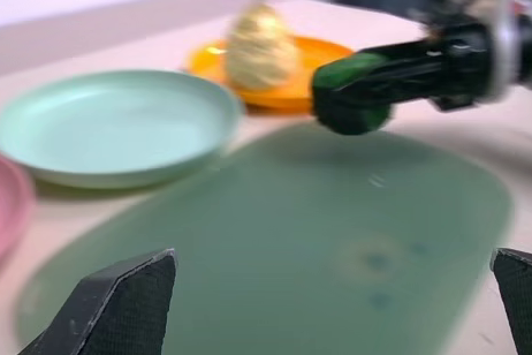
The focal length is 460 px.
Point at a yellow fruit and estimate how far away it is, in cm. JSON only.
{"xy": [261, 57], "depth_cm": 40.2}
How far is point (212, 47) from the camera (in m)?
0.52
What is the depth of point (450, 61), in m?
0.30
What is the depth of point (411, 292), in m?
0.25
